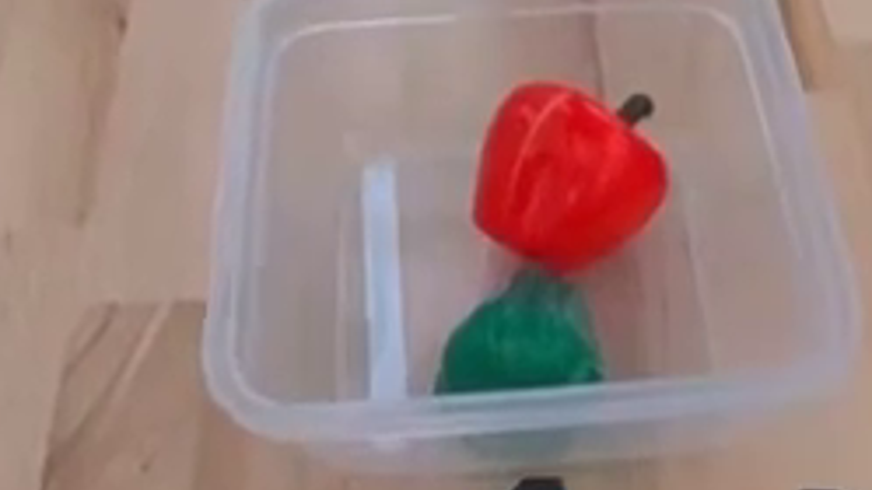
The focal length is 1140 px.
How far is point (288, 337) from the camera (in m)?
0.368
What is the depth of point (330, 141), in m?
0.395
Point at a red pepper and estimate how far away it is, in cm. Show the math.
Pixel: (572, 187)
Opposite edges: (482, 169), (662, 193)
Size in the image = √((662 − 482)² + (193 − 169)²) = 182 px
Actual size ≈ 5.8 cm
Distance = focal length × actual size / size in the image = 1140 × 5.8 / 182 = 36.3 cm
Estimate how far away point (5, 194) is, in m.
0.400
